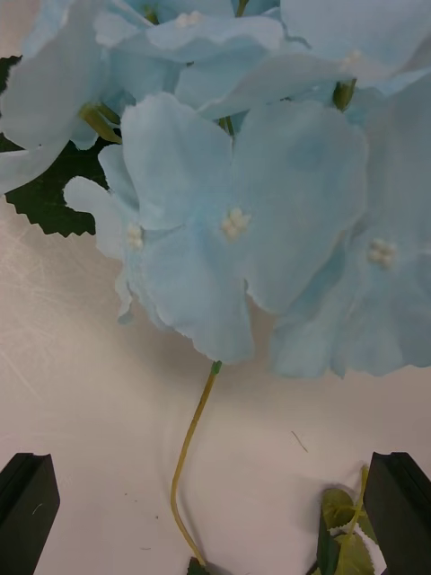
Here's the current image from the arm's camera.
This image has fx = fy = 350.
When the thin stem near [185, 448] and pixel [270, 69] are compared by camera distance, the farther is the thin stem near [185, 448].
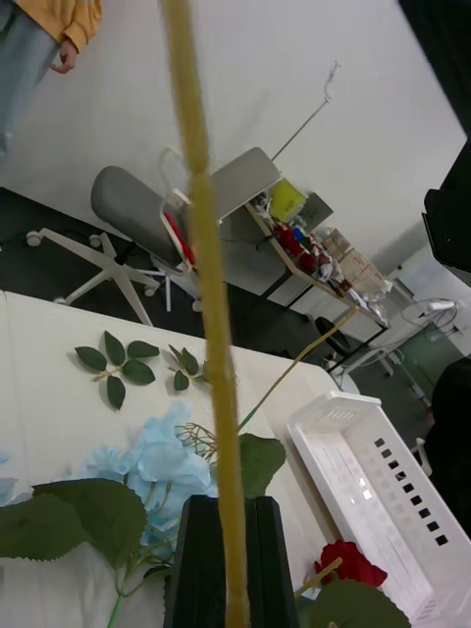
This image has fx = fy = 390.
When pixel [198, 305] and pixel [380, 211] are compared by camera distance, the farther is pixel [380, 211].
